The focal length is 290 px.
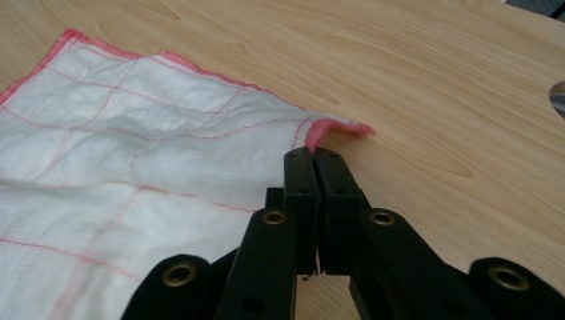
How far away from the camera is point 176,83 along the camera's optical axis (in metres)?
0.220

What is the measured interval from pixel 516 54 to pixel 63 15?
0.410m

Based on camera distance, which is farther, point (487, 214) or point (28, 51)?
point (28, 51)

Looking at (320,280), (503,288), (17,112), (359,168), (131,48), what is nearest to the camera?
(503,288)

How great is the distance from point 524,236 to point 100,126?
10.80 inches

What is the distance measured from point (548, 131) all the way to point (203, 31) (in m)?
0.277

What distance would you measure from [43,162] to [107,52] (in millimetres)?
109

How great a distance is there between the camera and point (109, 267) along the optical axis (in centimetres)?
14.7

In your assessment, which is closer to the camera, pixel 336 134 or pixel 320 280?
pixel 320 280

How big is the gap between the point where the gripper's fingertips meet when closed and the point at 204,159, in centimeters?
7.8

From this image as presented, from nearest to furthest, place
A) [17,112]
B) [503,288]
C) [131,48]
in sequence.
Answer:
[503,288] → [17,112] → [131,48]

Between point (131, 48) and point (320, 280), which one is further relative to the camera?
point (131, 48)

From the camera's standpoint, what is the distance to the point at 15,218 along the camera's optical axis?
6.76 inches

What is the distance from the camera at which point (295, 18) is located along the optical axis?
26.5 centimetres

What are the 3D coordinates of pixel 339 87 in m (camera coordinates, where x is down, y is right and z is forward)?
(-0.055, 0.043, 0.220)

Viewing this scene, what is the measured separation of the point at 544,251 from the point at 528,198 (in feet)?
0.102

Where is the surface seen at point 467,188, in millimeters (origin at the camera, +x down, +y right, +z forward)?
(18, 113, 175)

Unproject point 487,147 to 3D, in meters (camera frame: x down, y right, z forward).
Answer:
(-0.008, 0.135, 0.189)

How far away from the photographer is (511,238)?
16.0 cm

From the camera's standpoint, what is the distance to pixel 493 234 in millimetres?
161

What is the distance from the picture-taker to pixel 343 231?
76 mm

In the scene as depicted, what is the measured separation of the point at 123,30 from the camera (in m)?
0.267

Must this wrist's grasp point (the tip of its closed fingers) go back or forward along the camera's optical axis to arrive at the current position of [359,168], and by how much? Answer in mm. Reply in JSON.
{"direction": "forward", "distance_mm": 73}

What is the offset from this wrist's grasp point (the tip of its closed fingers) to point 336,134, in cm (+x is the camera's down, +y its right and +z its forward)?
(-2.4, 2.9, 8.7)

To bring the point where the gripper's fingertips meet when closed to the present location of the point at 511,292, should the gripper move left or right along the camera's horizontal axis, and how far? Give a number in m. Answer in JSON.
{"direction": "right", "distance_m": 0.032}

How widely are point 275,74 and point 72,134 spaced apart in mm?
151

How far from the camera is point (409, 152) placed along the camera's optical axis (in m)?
0.189
